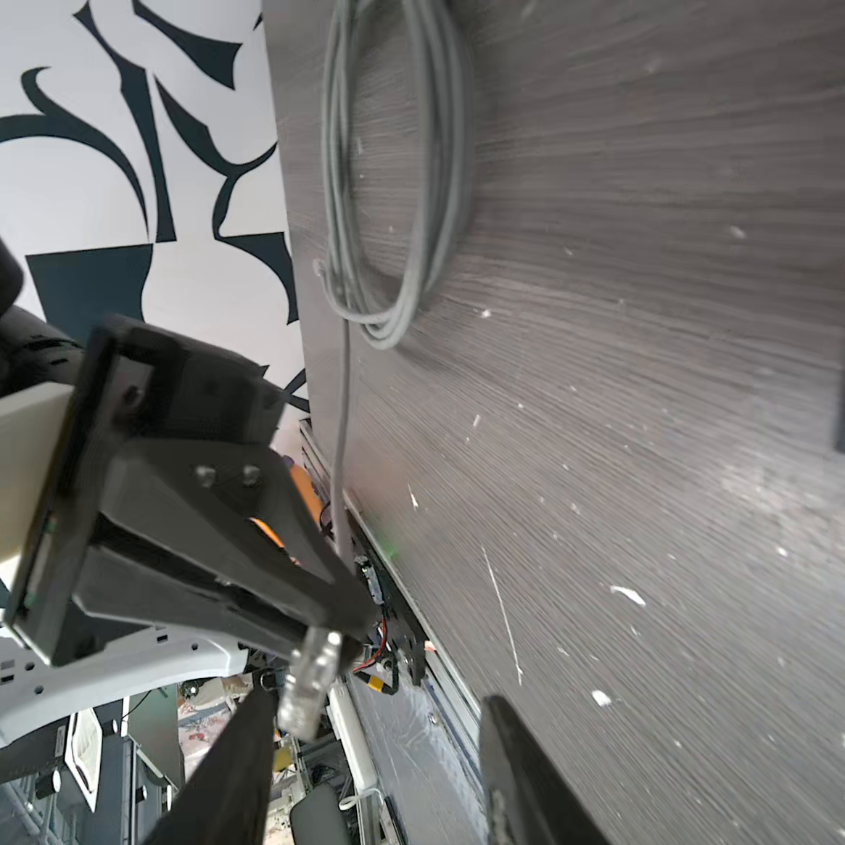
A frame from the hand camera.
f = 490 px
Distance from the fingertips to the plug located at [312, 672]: 1 inch.
